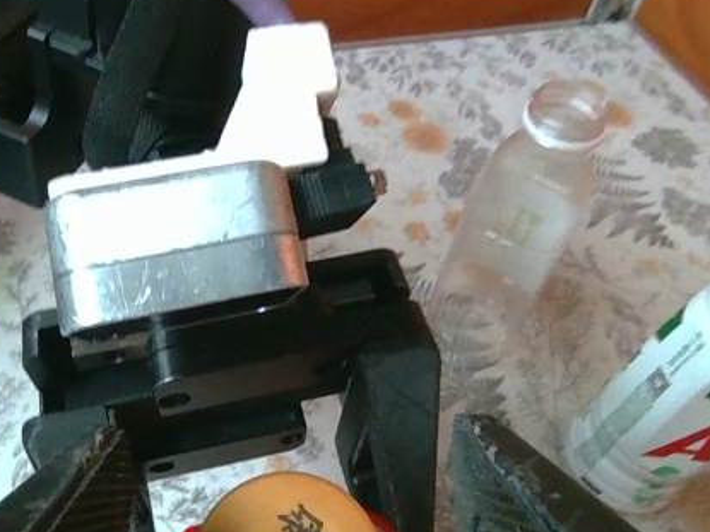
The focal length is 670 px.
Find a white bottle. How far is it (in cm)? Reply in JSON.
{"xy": [527, 202], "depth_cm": 35.6}
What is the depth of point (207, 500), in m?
0.38
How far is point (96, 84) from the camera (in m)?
0.19
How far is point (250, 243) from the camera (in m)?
0.11
